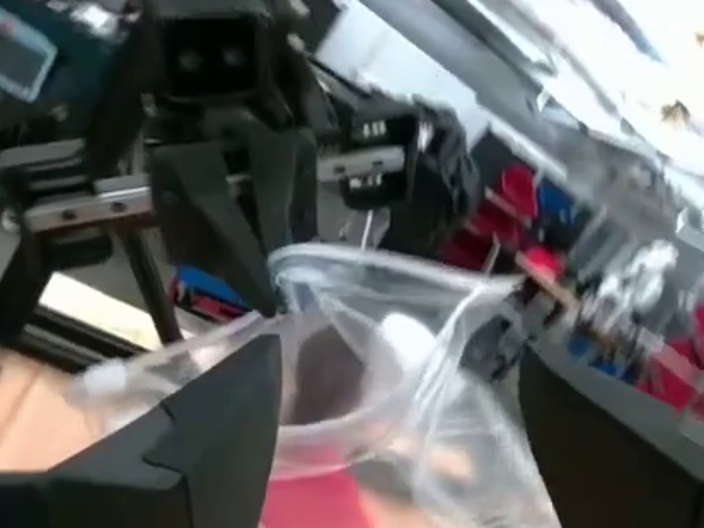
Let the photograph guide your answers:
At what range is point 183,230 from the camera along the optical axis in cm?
23.1

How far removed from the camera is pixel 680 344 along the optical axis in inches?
114.66

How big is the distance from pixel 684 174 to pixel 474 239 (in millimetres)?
1752

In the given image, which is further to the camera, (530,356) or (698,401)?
(698,401)

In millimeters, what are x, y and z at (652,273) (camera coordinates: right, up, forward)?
(1727, -54, 3150)

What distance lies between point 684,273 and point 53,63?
3282 millimetres

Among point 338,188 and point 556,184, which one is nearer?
point 338,188

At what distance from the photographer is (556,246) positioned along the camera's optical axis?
451.7 centimetres

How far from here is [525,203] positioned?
14.839 ft

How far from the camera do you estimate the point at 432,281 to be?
19.4 centimetres

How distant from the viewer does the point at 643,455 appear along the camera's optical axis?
0.219ft

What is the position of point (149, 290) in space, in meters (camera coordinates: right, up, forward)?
(-0.211, -0.028, 0.573)

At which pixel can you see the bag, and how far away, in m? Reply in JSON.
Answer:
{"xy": [382, 358], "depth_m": 0.181}

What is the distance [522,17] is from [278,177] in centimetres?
465.0

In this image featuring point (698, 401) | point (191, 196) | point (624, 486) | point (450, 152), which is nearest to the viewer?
point (624, 486)

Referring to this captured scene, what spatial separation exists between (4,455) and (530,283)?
3.988 meters

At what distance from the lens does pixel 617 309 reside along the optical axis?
323.6 centimetres

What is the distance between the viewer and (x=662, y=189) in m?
4.462
